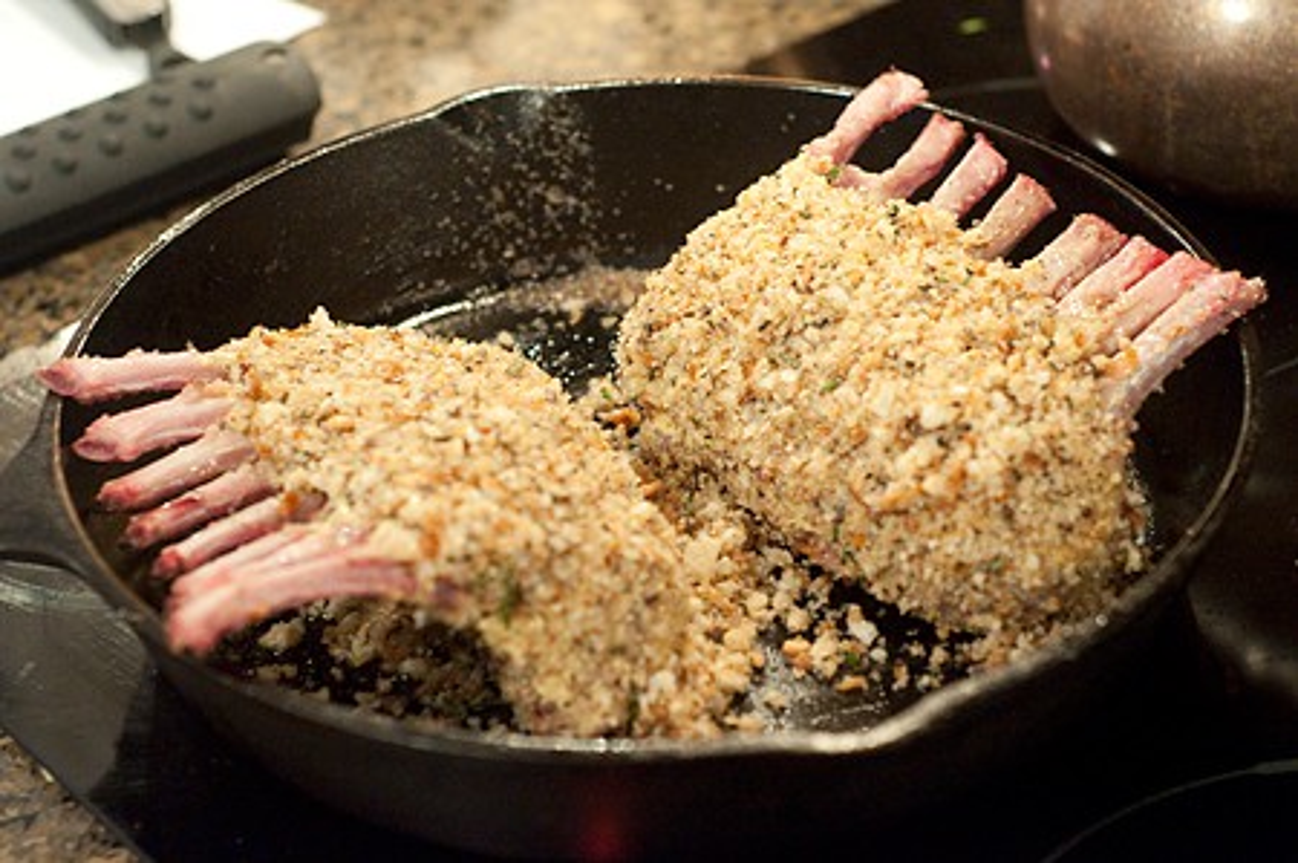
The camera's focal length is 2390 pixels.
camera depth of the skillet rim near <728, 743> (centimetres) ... 55
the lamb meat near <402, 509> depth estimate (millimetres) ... 612
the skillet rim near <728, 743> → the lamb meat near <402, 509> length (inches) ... 5
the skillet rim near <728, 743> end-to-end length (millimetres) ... 270
